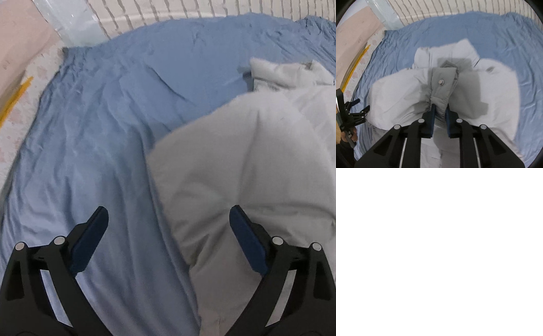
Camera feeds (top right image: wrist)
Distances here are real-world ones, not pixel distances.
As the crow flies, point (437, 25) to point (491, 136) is 0.66 meters.
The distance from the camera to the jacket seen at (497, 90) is 0.13 meters.
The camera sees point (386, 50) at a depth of 0.58 meters.
